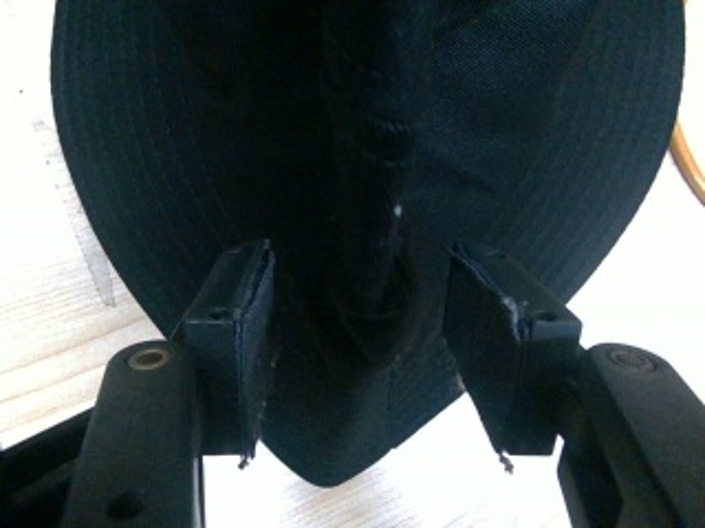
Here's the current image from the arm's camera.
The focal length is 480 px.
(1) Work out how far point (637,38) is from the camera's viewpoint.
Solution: 19.3 centimeters
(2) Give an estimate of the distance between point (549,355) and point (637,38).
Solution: 17.4 centimeters
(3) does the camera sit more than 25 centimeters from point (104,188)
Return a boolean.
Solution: false
